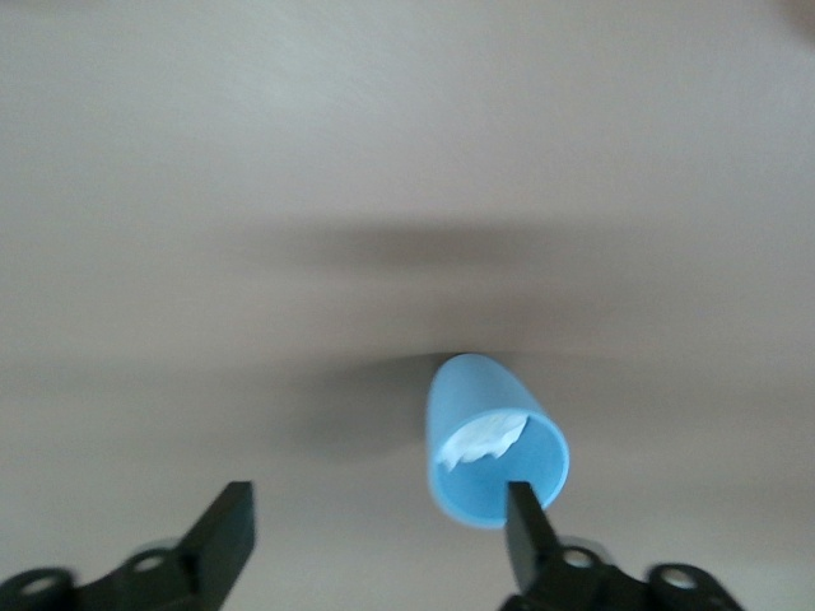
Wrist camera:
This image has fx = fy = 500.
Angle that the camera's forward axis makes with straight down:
19 degrees
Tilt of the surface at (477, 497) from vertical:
5 degrees
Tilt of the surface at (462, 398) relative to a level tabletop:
83 degrees
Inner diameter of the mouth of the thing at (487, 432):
2.8 in
